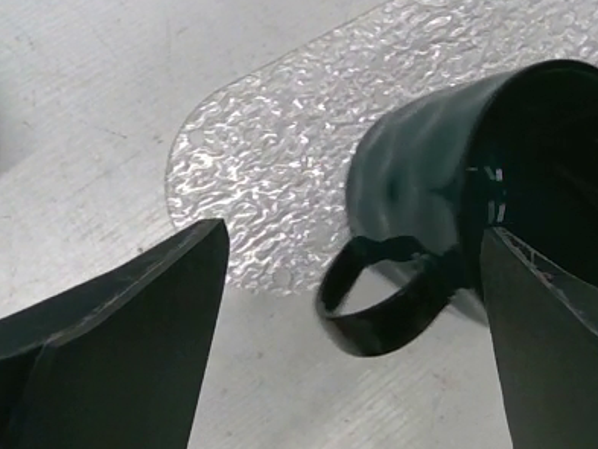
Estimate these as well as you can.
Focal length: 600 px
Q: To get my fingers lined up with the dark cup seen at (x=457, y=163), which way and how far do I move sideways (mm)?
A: 28 millimeters to the right.
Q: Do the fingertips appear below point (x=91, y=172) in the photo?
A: Yes.
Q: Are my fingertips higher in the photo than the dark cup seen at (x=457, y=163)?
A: No.
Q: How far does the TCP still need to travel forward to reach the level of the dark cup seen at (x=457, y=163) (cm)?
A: Around 2.5 centimeters.
